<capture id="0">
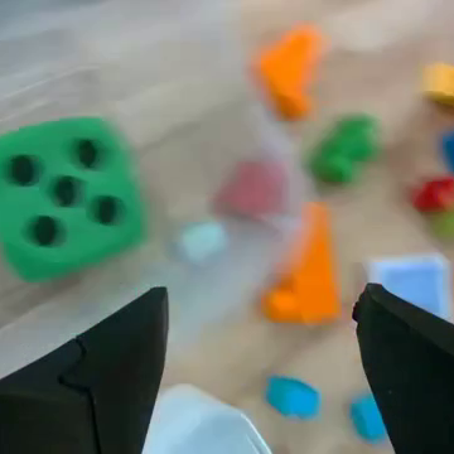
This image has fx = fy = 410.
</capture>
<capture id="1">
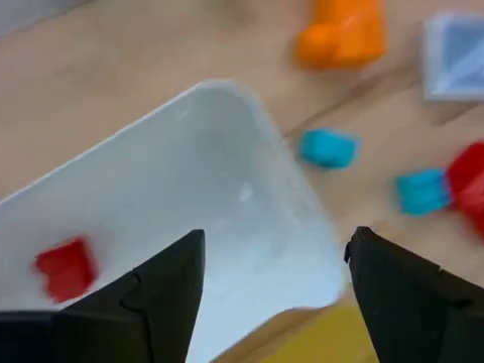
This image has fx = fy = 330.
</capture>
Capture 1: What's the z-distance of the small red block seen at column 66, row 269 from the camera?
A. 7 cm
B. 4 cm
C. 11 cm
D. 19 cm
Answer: D
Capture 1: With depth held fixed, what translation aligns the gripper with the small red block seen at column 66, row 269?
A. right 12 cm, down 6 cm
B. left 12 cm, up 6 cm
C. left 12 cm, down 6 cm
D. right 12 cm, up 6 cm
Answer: C
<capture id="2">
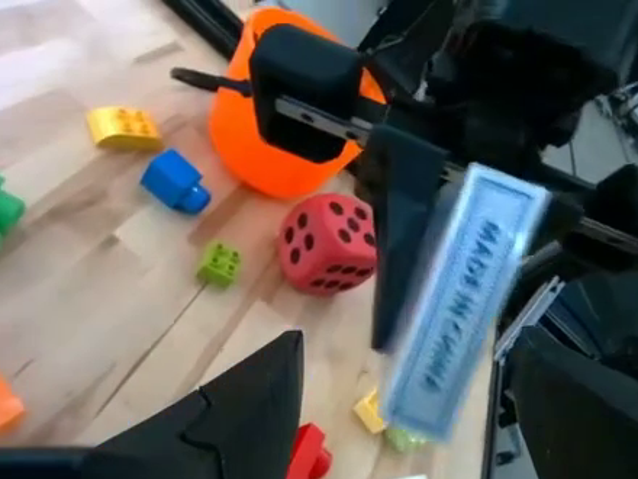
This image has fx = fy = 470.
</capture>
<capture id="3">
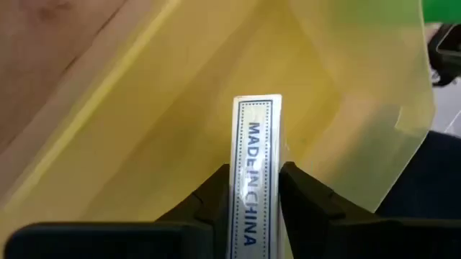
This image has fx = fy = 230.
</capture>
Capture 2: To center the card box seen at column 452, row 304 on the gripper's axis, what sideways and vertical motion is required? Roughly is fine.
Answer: Right 1 cm, up 1 cm
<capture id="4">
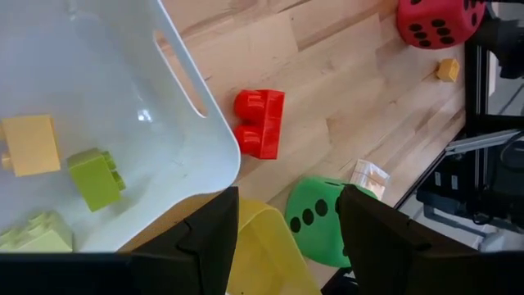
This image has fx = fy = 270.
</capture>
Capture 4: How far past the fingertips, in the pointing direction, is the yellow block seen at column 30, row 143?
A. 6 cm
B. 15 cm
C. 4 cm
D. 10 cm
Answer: C
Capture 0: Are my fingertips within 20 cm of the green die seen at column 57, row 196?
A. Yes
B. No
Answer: A
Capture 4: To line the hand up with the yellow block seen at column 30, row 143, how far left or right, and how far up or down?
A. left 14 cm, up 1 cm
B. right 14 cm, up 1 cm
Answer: A
